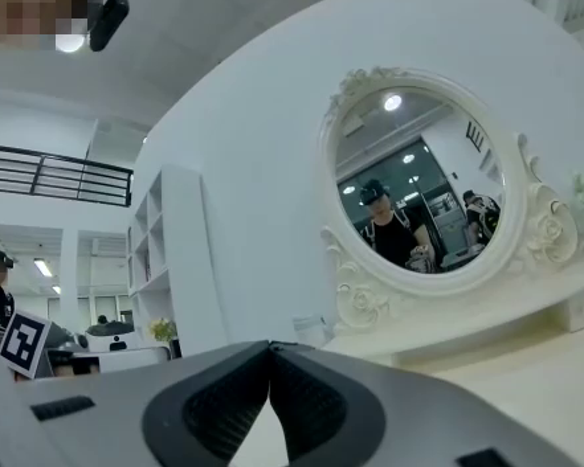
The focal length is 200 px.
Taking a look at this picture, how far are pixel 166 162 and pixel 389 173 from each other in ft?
6.429

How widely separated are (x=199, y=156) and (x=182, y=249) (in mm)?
720

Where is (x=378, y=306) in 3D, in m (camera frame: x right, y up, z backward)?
(0.234, -0.193, -0.502)

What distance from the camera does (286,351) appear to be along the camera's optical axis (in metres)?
0.092

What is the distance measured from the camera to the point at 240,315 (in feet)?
2.867

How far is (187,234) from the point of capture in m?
0.972

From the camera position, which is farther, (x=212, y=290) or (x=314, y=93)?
(x=212, y=290)

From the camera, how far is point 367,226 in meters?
0.575

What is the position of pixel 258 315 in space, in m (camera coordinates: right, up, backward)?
(-0.139, -0.356, -0.809)

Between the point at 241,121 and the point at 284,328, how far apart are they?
1.079m

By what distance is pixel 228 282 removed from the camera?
0.941 m

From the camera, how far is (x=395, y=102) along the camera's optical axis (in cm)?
55.0

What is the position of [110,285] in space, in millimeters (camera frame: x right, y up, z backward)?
(-4666, -1323, -3839)

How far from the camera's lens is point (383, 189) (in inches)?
22.43

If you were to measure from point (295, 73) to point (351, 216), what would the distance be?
2.506ft

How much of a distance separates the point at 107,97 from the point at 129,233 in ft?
13.576

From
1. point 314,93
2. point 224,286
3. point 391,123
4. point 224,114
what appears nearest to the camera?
point 391,123

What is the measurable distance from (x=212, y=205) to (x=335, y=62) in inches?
37.21

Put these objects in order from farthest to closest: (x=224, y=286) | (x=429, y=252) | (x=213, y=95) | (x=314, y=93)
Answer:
1. (x=213, y=95)
2. (x=224, y=286)
3. (x=314, y=93)
4. (x=429, y=252)

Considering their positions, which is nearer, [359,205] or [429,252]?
[429,252]

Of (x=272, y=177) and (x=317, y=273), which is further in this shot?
(x=272, y=177)

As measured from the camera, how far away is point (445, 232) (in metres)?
0.462

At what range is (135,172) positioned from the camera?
101.43 inches
